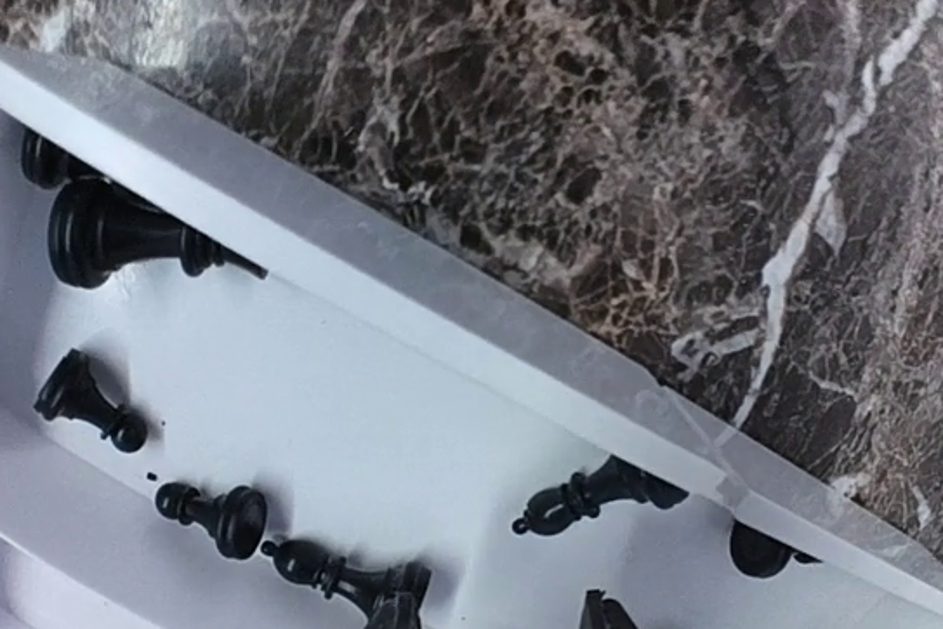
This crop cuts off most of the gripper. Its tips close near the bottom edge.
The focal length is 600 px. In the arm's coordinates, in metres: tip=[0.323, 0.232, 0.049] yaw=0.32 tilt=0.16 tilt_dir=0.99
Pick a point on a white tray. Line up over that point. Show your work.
White tray: pixel (377, 384)
Going straight down, the gripper lands at: (481, 515)
Gap right in the picture ≈ -0.019 m
Gap up in the picture ≈ 0.033 m
Picture right, in the arm's axes = (cos(yaw), sin(yaw)) = (cos(0.32), sin(0.32)) = (0.949, 0.315)
Picture up, in the arm's axes = (-sin(yaw), cos(yaw)) = (-0.315, 0.949)
Move = gap right · picture right + gap up · picture up = -0.019 · (0.949, 0.315) + 0.033 · (-0.315, 0.949) = (-0.028, 0.025) m
New position = tip + move = (0.323, 0.232) + (-0.028, 0.025) = (0.295, 0.257) m
Distance to move = √((-0.028)² + 0.025²) = 0.038 m
Already lined up (within 0.02 m)? 0.038 ≥ 0.02, so no
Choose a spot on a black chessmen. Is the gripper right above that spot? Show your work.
Black chessmen: pixel (303, 562)
Going straight down, the gripper lands at: (481, 515)
Gap right in the picture ≈ -0.039 m
Gap up in the picture ≈ -0.005 m
Picture right, in the arm's axes = (cos(yaw), sin(yaw)) = (cos(0.32), sin(0.32)) = (0.949, 0.315)
Picture up, in the arm's axes = (-sin(yaw), cos(yaw)) = (-0.315, 0.949)
Move = gap right · picture right + gap up · picture up = -0.039 · (0.949, 0.315) + (-0.005) · (-0.315, 0.949) = (-0.035, -0.017) m
New position = tip + move = (0.323, 0.232) + (-0.035, -0.017) = (0.288, 0.215) m
Distance to move = √((-0.035)² + (-0.017)²) = 0.039 m
Lined up (within 0.02 m)? 0.039 ≥ 0.02, so no
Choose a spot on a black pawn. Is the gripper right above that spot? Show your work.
Black pawn: pixel (68, 397)
Going straight down, the gripper lands at: (481, 515)
Gap right in the picture ≈ -0.079 m
Gap up in the picture ≈ 0.037 m
Picture right, in the arm's axes = (cos(yaw), sin(yaw)) = (cos(0.32), sin(0.32)) = (0.949, 0.315)
Picture up, in the arm's axes = (-sin(yaw), cos(yaw)) = (-0.315, 0.949)
Move = gap right · picture right + gap up · picture up = -0.079 · (0.949, 0.315) + 0.037 · (-0.315, 0.949) = (-0.087, 0.010) m
New position = tip + move = (0.323, 0.232) + (-0.087, 0.010) = (0.236, 0.242) m
Distance to move = √((-0.087)² + 0.010²) = 0.088 m
Lined up (within 0.02 m)? 0.088 ≥ 0.02, so no
